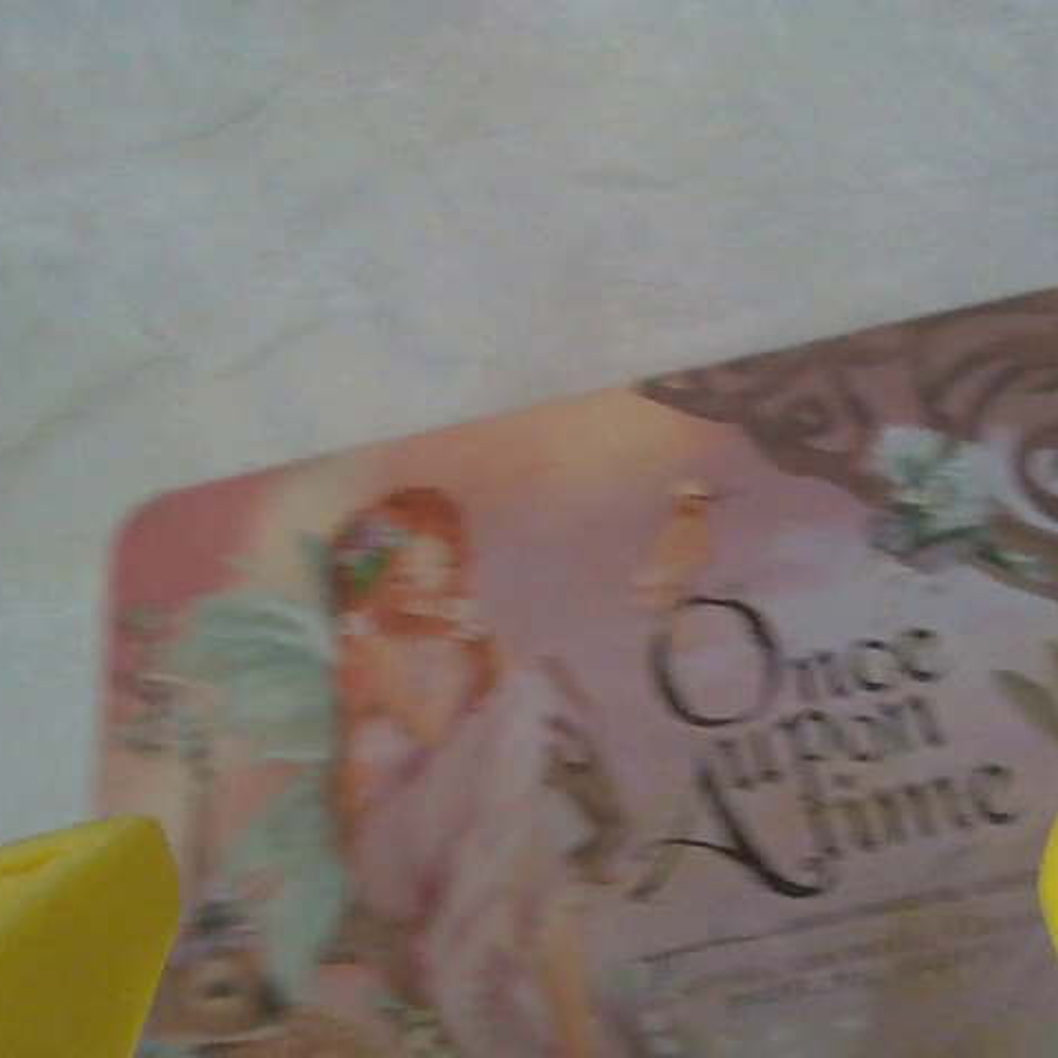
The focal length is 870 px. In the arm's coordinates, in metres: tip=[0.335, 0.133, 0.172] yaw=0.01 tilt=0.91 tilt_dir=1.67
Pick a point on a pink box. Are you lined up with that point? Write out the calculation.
Pink box: at (624, 730)
Where the gripper would land if lowered straight down: (651, 893)
Offset right in the picture ~ -0.005 m
Offset up in the picture ~ 0.029 m
Picture right, in the arm's axes = (cos(yaw), sin(yaw)) = (cos(0.01), sin(0.01)) = (1.000, 0.010)
Picture up, in the arm's axes = (-sin(yaw), cos(yaw)) = (-0.010, 1.000)
Move = offset right * picture right + offset up * picture up = -0.005 * (1.000, 0.010) + 0.029 * (-0.010, 1.000) = (-0.005, 0.029) m
Goal = tip + move = (0.335, 0.133) + (-0.005, 0.029) = (0.330, 0.162) m
Length of the move = sqrt((-0.005)**2 + 0.029**2) = 0.029 m
Lined up (within 0.02 m)? 0.029 >= 0.02, so no
